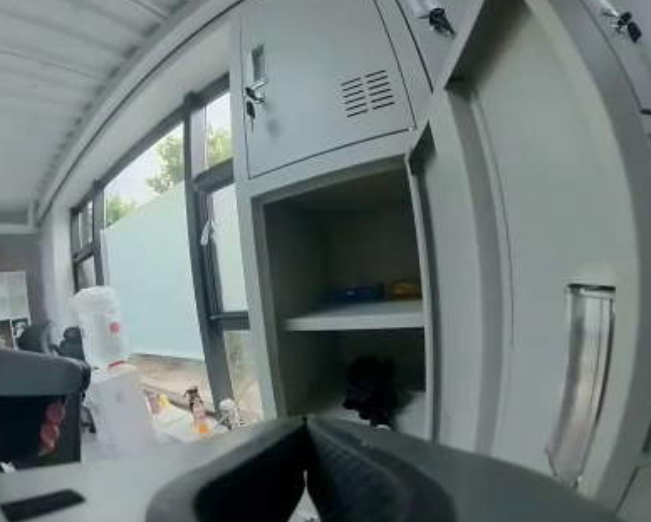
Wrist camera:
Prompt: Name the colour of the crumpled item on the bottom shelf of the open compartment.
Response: Black

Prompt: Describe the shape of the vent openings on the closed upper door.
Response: Thin horizontal slots

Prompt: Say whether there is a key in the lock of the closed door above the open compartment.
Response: Yes, a key is hanging from the lock there.

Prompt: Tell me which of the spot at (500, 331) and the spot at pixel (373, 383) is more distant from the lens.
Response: spot at pixel (373, 383)

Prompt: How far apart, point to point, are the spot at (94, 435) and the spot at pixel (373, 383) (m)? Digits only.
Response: 1.83

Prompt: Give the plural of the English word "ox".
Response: Oxen

